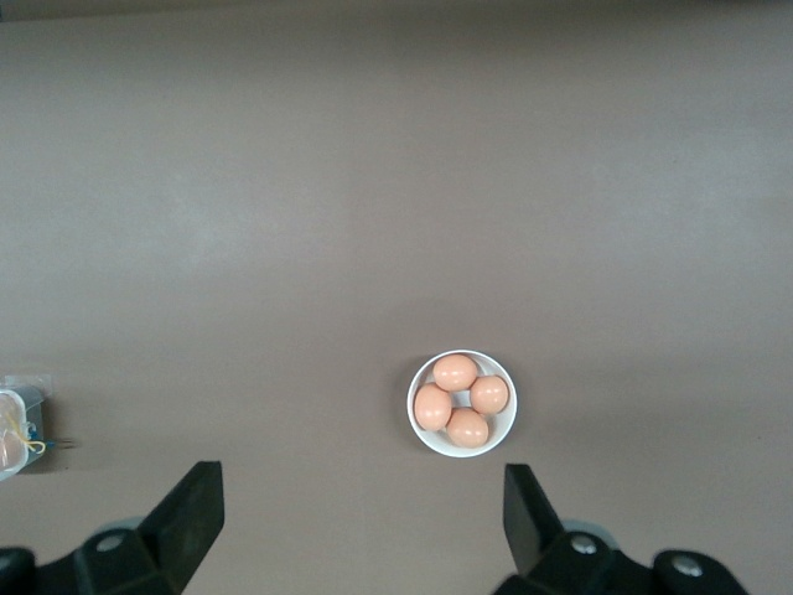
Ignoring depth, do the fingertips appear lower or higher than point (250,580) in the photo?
Higher.

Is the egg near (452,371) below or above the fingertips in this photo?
Above.

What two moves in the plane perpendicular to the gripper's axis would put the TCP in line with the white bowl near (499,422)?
0.125 m right; 0.118 m down.

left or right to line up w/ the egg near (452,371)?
Right.

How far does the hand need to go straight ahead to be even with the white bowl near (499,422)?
About 0.355 m.

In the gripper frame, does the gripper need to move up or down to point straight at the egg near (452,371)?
Down.

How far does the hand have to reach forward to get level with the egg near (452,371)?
About 0.348 m.

